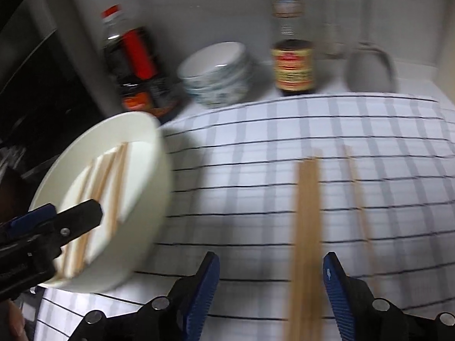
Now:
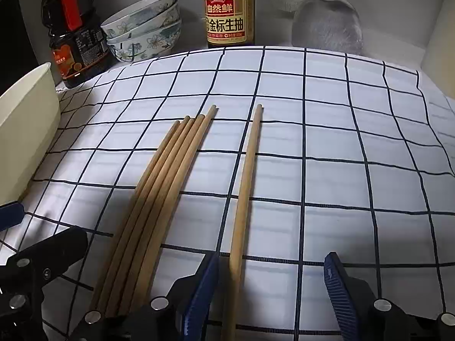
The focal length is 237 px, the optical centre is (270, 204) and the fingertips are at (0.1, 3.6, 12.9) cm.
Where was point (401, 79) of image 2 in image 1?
[425, 107]
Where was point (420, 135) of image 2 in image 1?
[442, 149]
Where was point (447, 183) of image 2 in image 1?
out of view
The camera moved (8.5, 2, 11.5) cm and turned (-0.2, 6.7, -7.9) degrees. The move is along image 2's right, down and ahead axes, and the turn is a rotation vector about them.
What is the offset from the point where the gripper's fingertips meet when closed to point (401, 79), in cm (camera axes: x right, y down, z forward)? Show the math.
Match in image 1: (425, 107)
Lens distortion: too large to triangulate
Depth ≈ 22.0 cm
Right of the camera ≈ 15.4 cm
Down from the camera ≈ -14.8 cm
Offset = (right, down, depth) - fingertips = (15.4, -14.8, 22.0) - (0.1, 3.6, 12.9) = (15.3, -18.4, 9.1) cm
Between the fingers? no
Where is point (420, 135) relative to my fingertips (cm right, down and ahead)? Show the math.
Match in image 1: (442, 149)
Lens distortion: too large to triangulate
Depth ≈ 19.3 cm
Right of the camera ≈ 14.8 cm
Down from the camera ≈ -6.8 cm
Offset = (right, down, depth) - fingertips = (14.8, -6.8, 19.3) - (0.1, 3.6, 12.9) = (14.7, -10.4, 6.4) cm
Between the fingers? no
